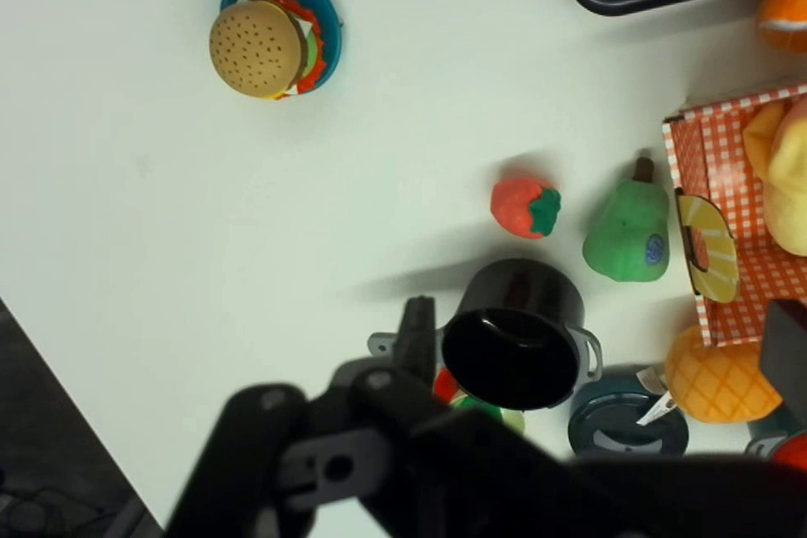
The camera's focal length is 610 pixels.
[request] In the real world, how wide is the strawberry?
[reply] around 5.5 centimetres
[request] Does the pineapple or the banana sit farther from the camera?
[reply] the pineapple
[request] Tell me the distance from the viewpoint to the burger.
[reply] around 43.0 centimetres
[request] Please report the distance between the lens and the strawberry.
[reply] around 47.9 centimetres
